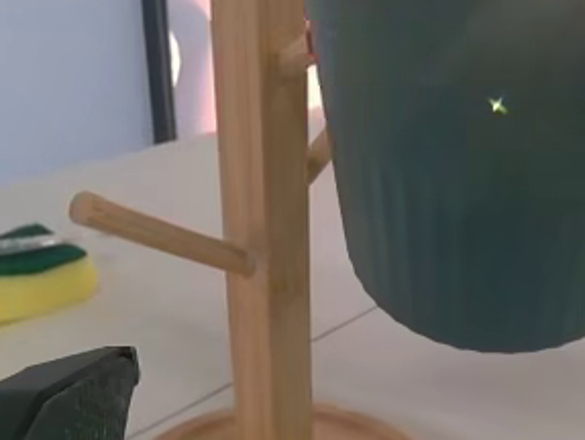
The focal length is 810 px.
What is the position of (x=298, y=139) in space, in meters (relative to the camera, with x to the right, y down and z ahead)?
(0.002, -0.023, 0.243)

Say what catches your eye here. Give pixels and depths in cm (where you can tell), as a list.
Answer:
- post (257,192): 24.2 cm
- mug (530,131)

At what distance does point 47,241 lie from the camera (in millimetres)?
486

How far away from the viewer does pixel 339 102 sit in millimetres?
159

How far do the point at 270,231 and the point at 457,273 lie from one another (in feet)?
0.31

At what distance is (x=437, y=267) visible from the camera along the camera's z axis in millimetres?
162

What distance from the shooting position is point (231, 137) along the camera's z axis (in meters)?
0.24

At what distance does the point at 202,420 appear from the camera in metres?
0.34

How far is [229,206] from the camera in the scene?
250 millimetres

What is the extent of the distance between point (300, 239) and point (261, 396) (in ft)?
0.19

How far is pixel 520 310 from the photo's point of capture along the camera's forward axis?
16.2 cm

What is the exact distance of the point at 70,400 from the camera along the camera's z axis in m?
0.08

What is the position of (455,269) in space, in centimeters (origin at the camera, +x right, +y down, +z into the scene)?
(3.3, 1.0, 16.0)
